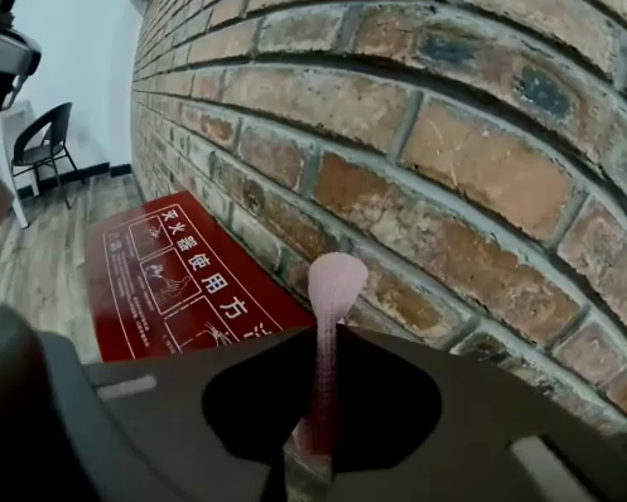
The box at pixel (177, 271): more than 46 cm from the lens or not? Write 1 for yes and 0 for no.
0
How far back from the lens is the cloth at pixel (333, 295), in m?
0.097 m
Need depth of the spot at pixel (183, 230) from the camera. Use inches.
9.5 in
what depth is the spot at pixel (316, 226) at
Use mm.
174 mm
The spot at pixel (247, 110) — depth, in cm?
17.5 cm
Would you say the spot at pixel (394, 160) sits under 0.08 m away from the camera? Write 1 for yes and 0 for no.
0
